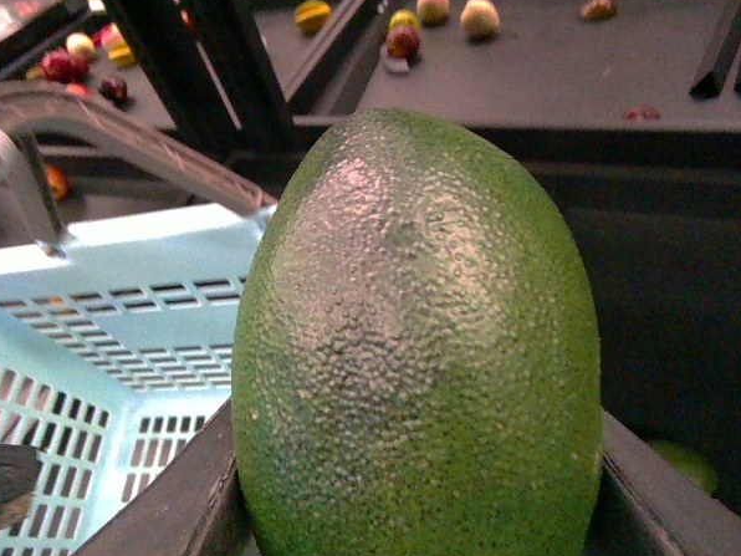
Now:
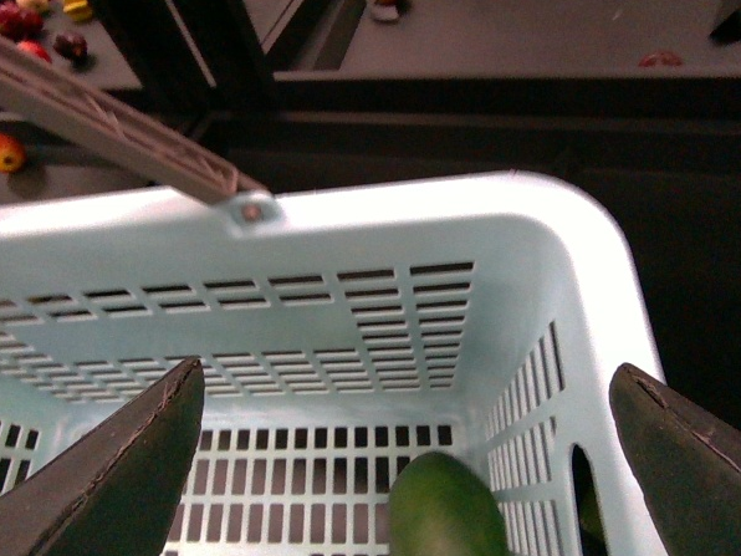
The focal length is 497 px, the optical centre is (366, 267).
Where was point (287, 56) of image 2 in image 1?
[307, 103]
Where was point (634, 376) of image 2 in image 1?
on the gripper
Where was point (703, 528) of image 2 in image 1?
on the gripper
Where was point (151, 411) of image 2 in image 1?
on the gripper
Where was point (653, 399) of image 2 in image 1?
on the gripper
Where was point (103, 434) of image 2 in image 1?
on the gripper
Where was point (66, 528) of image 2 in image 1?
on the gripper
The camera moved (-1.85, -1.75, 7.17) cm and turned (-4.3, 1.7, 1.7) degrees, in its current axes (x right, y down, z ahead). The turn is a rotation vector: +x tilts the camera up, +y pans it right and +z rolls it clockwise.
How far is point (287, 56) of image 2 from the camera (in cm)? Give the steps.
Match in image 1: (307, 103)
Lens distortion: small
Corrected for the turn = (307, 103) rotated by (4.3, -1.7, -1.7) degrees = (285, 62)
Parallax in y = 62 − 56 = 6 px, too small to triangulate
Estimated depth ≈ 100.9 cm
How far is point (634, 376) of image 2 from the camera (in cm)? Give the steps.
Match in image 1: it moves with the camera, so can't triangulate
Estimated depth ≈ 9.3 cm
